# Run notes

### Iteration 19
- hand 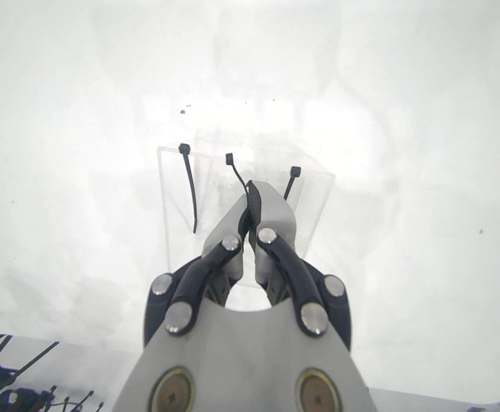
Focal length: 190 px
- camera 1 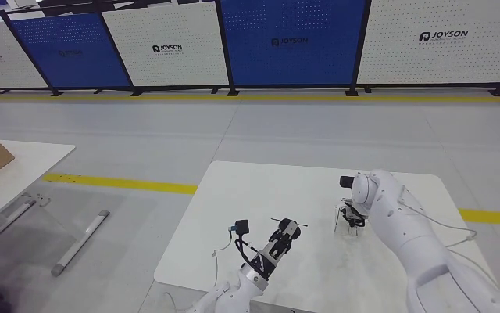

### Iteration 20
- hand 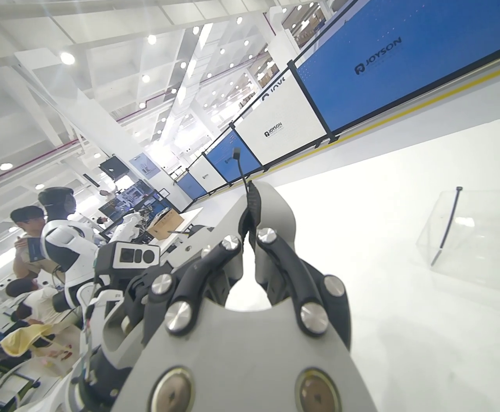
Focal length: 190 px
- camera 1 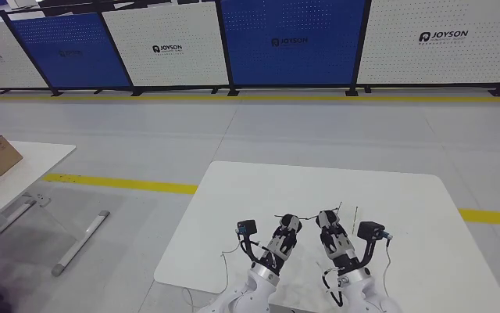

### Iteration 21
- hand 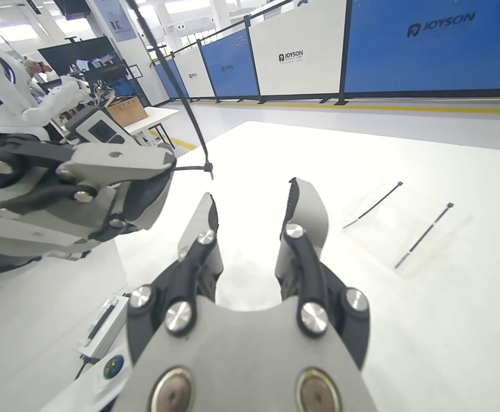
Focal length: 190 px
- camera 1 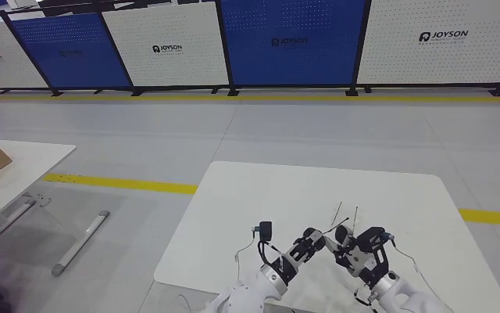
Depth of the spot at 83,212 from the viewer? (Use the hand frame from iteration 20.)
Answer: Along the camera's viewing axis, the spot at 83,212 is 465.4 centimeters out.
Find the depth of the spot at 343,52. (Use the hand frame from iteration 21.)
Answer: Measured from the camera, the spot at 343,52 is 190.6 centimeters away.
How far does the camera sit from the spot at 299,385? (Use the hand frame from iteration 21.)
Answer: From where the picture was taken, the spot at 299,385 is about 4.3 centimeters away.
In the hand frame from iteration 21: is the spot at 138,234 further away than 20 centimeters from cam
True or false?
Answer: true
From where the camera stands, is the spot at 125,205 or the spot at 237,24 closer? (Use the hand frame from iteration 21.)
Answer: Between the spot at 237,24 and the spot at 125,205, the nearer to the camera turns out to be the spot at 125,205.
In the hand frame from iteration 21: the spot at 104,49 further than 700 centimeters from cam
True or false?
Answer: false
